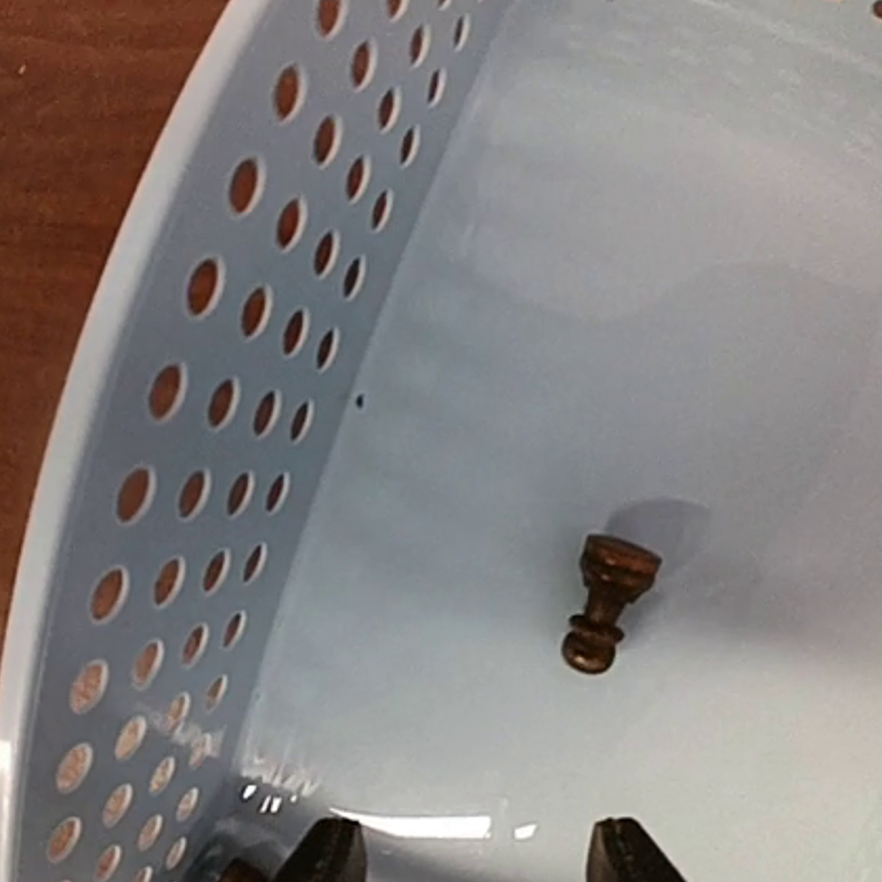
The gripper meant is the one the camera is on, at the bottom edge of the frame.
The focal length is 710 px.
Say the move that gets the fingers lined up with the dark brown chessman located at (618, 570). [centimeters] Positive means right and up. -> [+2.9, +1.3]
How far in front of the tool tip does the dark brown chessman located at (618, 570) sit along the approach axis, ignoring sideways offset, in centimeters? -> 5.9
